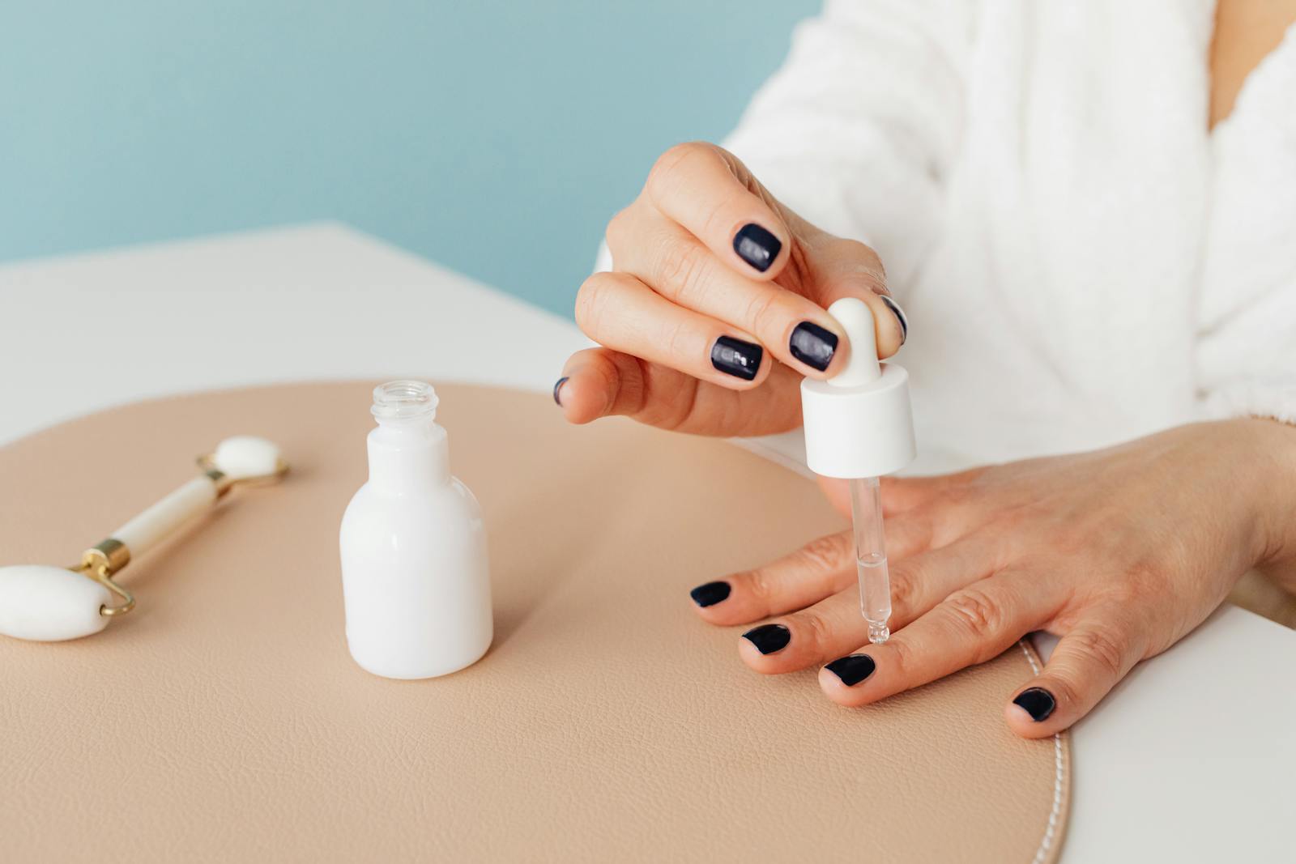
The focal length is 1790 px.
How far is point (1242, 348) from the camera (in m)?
0.716
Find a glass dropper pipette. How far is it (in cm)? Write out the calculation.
Pixel: (861, 447)
Edges: (850, 297), (876, 641)
Apparent span = sqrt((876 - 850)^2 + (641 - 297)^2) = 345 px
Physical span ≈ 9.4 cm
Distance = focal length * physical span / apparent span = 1790 * 9.4 / 345 = 48.8 cm
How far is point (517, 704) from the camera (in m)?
0.511
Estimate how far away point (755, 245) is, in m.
0.528
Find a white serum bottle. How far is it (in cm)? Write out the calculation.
Pixel: (414, 550)
Edges: (403, 381), (421, 676)
Apparent span = sqrt((421 - 403)^2 + (676 - 381)^2) = 296 px
Physical span ≈ 8.3 cm
Distance = focal length * physical span / apparent span = 1790 * 8.3 / 296 = 50.2 cm
